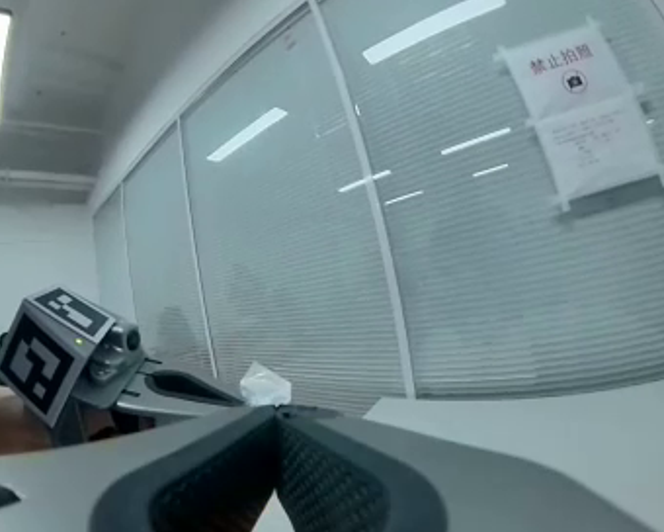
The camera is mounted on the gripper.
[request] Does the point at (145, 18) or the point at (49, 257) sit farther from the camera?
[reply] the point at (49, 257)
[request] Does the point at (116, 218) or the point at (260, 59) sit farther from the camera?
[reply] the point at (116, 218)
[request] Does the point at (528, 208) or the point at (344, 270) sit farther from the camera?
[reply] the point at (344, 270)
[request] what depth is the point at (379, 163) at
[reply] 96.1 cm
